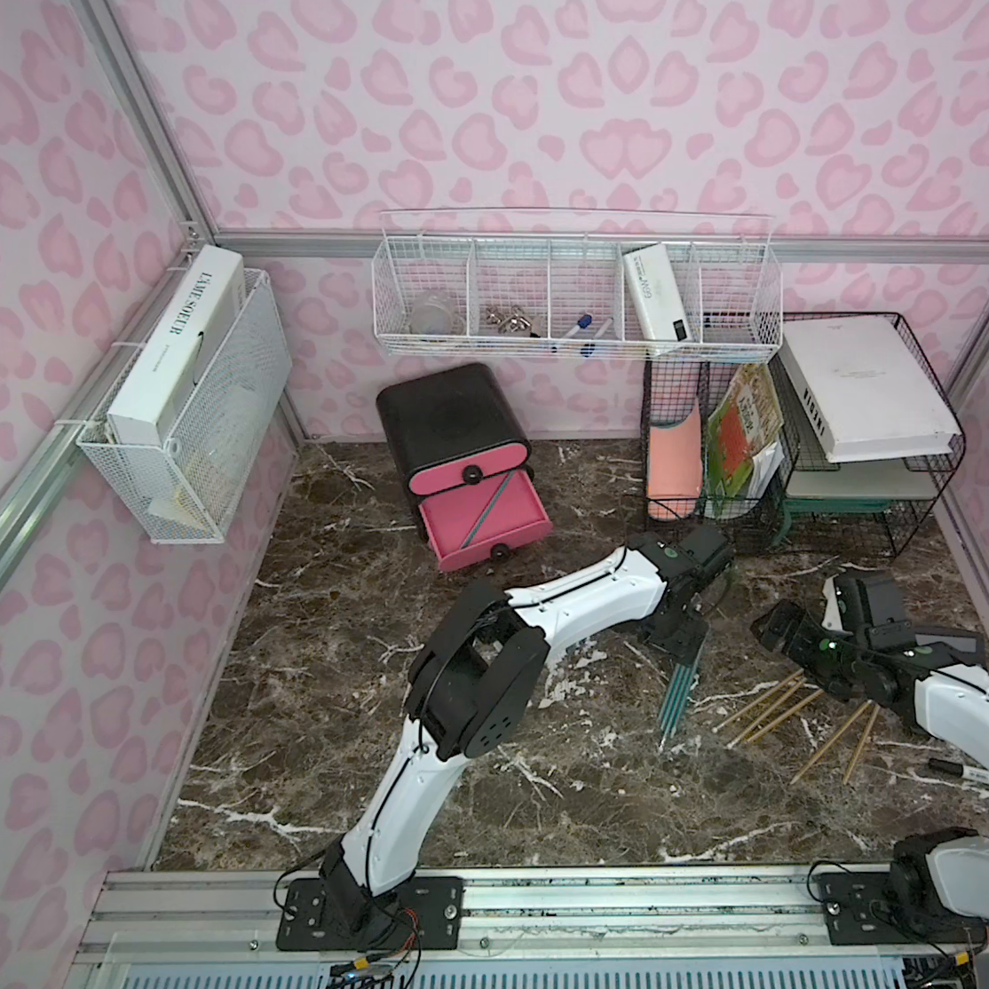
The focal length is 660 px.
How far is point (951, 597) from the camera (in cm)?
101.5
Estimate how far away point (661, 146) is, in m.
0.89
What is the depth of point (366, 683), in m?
0.93
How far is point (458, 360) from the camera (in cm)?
113.7
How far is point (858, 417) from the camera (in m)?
0.91
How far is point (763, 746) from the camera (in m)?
0.88
